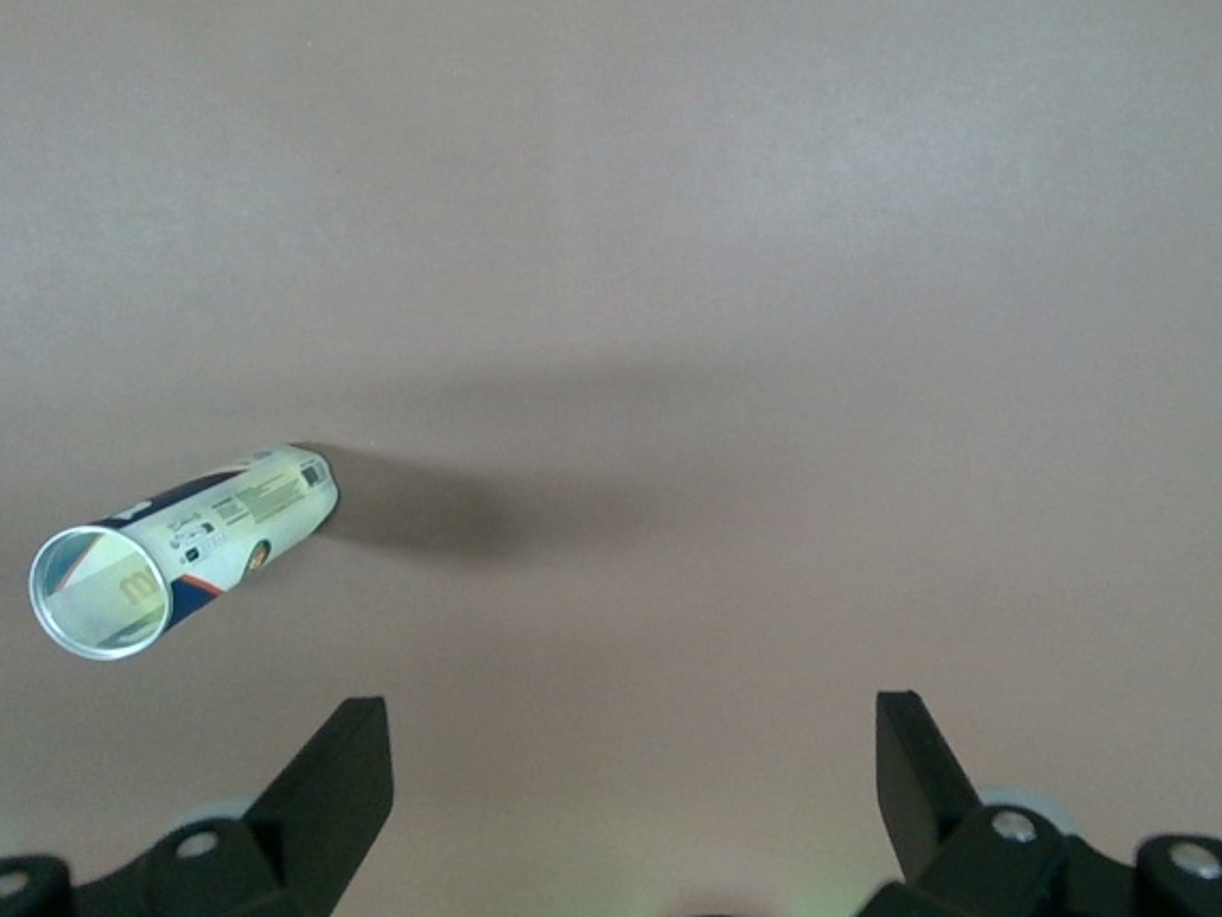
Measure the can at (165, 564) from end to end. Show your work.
True span ≈ 20.4 cm
Opposite edges: (37, 617), (336, 495)
Apparent span = sqrt((336 - 37)^2 + (617 - 495)^2) = 323 px
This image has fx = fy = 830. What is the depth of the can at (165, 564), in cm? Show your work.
Depth = focal length * true span / apparent span = 830 * 20.4 / 323 = 52.4 cm
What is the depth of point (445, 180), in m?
0.59
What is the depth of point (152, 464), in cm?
64.4
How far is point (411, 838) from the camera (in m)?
0.69
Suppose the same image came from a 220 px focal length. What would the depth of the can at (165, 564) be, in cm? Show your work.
Depth = focal length * true span / apparent span = 220 * 20.4 / 323 = 13.9 cm
